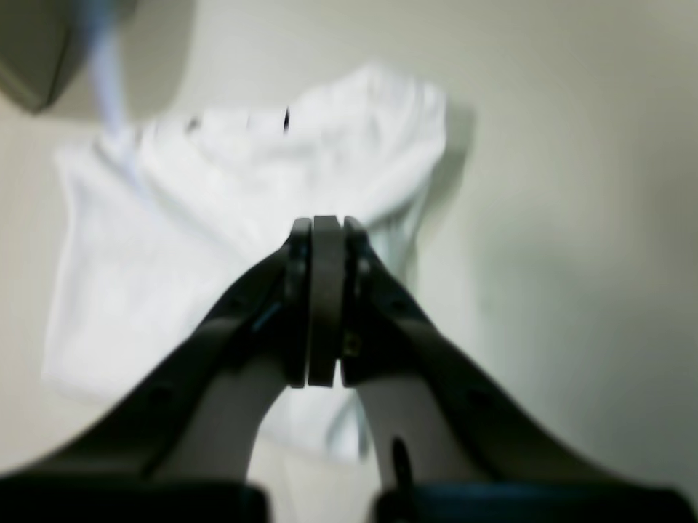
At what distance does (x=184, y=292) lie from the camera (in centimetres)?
26.6

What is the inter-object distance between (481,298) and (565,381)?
0.069 m

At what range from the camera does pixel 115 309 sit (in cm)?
27.3

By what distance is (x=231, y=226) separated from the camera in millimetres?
270

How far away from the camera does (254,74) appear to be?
34.5 centimetres

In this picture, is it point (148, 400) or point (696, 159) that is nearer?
point (148, 400)

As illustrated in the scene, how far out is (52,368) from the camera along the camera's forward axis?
26.0cm

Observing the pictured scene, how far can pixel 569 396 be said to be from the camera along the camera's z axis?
243 millimetres

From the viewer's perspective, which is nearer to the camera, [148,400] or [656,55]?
[148,400]

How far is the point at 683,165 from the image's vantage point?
280mm

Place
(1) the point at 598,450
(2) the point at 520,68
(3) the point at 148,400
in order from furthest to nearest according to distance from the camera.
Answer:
1. (2) the point at 520,68
2. (1) the point at 598,450
3. (3) the point at 148,400

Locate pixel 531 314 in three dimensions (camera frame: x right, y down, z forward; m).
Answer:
(0.119, 0.035, 0.265)

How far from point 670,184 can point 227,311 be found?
1.044 feet

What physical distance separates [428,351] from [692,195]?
11.79 inches

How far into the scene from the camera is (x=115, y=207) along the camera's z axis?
290 mm

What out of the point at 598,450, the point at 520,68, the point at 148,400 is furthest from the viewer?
the point at 520,68

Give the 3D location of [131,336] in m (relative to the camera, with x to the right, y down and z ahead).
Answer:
(-0.151, 0.052, 0.265)

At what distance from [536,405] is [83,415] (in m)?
0.287

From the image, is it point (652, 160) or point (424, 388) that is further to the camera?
point (652, 160)

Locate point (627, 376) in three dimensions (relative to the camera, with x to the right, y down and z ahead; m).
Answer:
(0.168, 0.070, 0.245)

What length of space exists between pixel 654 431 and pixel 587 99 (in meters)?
0.229

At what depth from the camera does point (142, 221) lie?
28.7 cm

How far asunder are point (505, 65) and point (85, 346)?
381 mm
